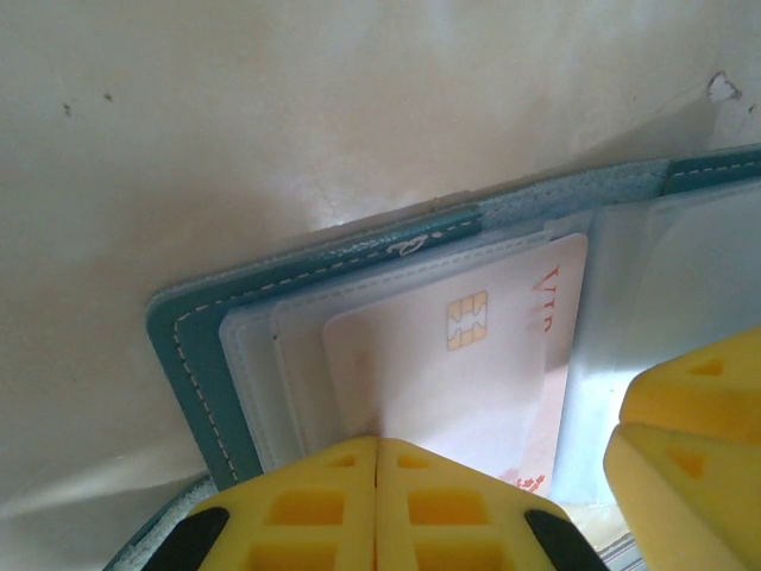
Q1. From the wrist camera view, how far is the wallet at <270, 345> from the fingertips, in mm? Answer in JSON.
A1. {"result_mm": 36}

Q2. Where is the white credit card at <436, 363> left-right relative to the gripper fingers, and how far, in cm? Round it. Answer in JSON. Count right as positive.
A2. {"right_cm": 1}

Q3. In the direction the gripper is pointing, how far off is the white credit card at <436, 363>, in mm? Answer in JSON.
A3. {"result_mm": 5}

